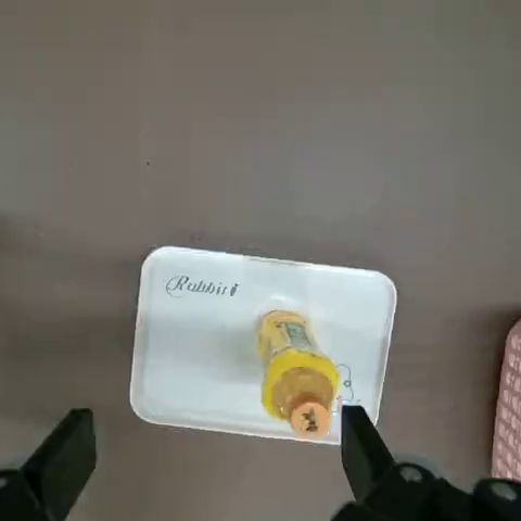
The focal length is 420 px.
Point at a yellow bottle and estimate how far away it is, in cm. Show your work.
Position in the image: (300, 385)
Opposite edges: (265, 376), (336, 370)
Apparent size = √((336 − 265)² + (376 − 370)²) = 71 px
Physical size ≈ 6.0 cm
Depth = focal length × physical size ÷ apparent size = 420 × 6.0 ÷ 71 = 35.5 cm
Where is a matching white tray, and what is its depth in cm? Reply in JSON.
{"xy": [203, 299], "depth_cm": 51.2}
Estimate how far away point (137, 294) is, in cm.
51.3
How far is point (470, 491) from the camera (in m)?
0.535
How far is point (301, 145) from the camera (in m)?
0.496
